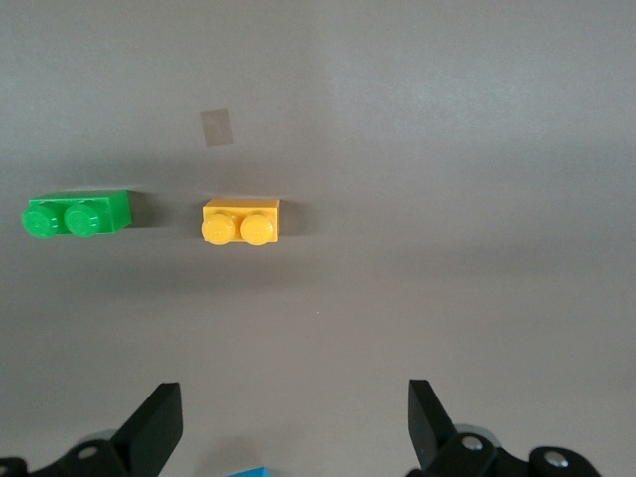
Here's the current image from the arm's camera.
If the yellow block near [240, 220] is the target, is a rightward correction in the camera view the wrong move? yes
Would a small move of the gripper to the camera's right take it farther from the yellow block near [240, 220]? yes
If you ran np.fliplr on the photo, which side would the green two-stud brick near [79, 214] appear on, left or right? right
